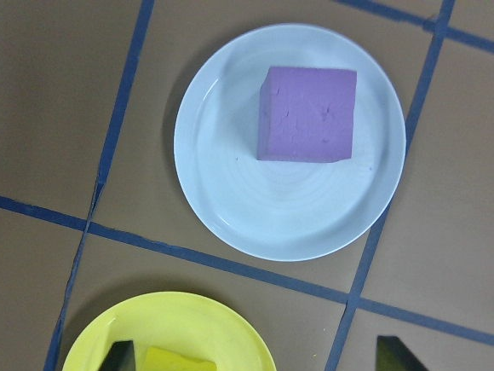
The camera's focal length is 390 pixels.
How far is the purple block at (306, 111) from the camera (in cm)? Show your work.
True size ≈ 6.6 cm
Edges: (305, 161), (308, 68)
Size in the image = sqrt((308 - 305)^2 + (161 - 68)^2) = 93 px
Depth = focal length * true size / size in the image = 390 * 6.6 / 93 = 27.7 cm
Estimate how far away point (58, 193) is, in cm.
35.3
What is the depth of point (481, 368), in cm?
38.2
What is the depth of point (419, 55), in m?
0.35
